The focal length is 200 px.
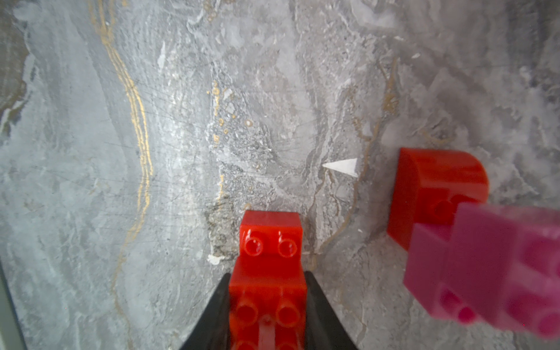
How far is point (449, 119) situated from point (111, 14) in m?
0.182

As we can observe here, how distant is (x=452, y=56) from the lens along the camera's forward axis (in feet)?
0.320

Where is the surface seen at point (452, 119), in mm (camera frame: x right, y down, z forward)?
(97, -26, 103)

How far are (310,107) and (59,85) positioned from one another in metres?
0.137

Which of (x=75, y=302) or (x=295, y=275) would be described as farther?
(x=75, y=302)

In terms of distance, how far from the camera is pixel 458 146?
4.15 inches

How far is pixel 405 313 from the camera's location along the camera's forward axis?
12.6 cm

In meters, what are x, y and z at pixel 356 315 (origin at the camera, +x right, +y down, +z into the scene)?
(0.057, 0.087, 0.127)

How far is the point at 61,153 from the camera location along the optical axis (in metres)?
0.114

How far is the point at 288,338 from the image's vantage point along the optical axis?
7.3cm

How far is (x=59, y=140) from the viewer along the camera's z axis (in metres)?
0.112

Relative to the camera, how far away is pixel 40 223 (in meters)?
0.123

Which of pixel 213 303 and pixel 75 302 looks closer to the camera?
pixel 213 303

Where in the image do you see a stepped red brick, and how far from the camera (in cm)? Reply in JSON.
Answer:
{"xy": [267, 264], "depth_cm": 8.5}

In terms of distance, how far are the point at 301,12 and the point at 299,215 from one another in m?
0.099

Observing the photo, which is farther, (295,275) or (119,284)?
(119,284)

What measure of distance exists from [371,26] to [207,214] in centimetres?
12.8

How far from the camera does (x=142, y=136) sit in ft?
0.361
